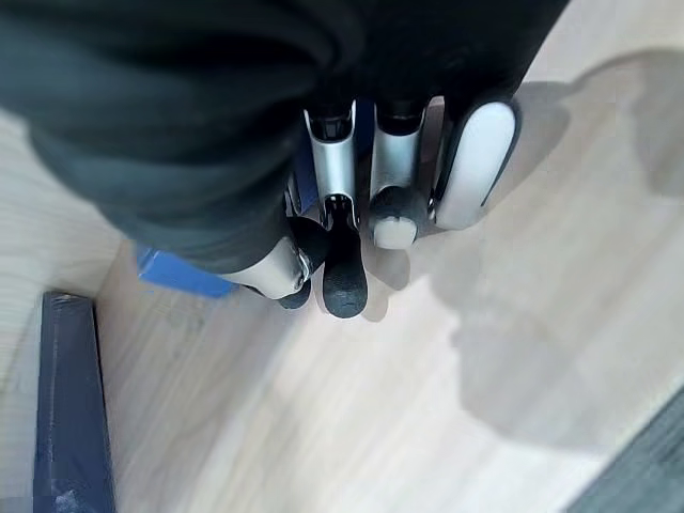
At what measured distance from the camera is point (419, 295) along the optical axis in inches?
6.39

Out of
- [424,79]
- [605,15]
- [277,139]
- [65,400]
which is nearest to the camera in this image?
[277,139]

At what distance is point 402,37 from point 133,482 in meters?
0.369

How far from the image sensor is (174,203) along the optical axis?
5.5 cm

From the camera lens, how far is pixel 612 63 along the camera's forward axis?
5.31 inches

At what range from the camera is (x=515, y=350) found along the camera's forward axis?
0.132m

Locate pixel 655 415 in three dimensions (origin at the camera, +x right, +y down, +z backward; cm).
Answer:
(10.3, 4.4, -10.4)

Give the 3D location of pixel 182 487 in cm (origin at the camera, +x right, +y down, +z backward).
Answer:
(-10.4, 15.5, -24.4)

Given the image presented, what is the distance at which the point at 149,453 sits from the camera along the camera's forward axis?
28.6 centimetres

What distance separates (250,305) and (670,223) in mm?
224

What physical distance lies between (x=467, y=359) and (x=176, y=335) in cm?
25.8

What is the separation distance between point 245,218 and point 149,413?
1.005ft

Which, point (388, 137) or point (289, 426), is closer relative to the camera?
point (388, 137)

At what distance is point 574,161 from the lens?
13.5 cm

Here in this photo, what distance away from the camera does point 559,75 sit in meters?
0.148

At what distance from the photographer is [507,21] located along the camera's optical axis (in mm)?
65

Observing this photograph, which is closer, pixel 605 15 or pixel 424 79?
pixel 424 79

